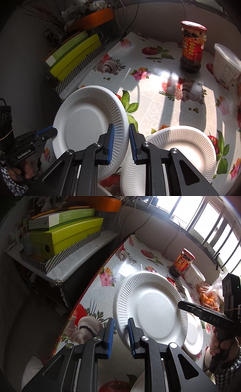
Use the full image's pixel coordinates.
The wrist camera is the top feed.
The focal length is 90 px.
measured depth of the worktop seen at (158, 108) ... 17.7 centimeters.
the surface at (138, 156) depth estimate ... 6.7 centimeters.
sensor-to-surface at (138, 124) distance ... 17.5 centimeters.
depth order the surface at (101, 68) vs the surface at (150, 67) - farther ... The surface at (101, 68).
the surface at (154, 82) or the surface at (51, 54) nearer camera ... The surface at (154, 82).
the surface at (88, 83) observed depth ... 27.1 centimeters.
